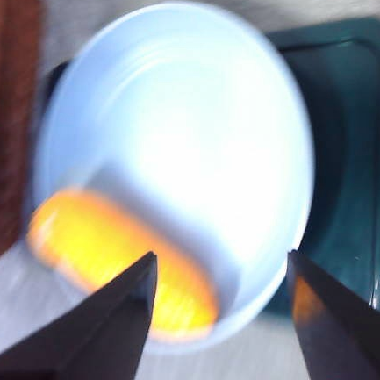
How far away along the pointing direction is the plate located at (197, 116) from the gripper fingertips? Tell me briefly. 0.135 meters forward.
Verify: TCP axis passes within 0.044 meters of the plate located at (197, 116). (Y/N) Y
